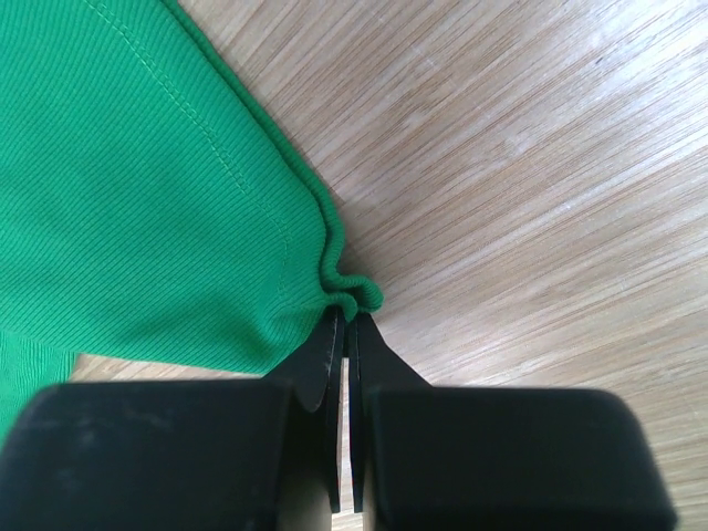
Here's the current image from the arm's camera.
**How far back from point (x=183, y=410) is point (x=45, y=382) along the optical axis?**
around 178 mm

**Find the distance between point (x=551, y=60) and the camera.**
around 98 mm

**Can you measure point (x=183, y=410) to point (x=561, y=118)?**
around 106 mm

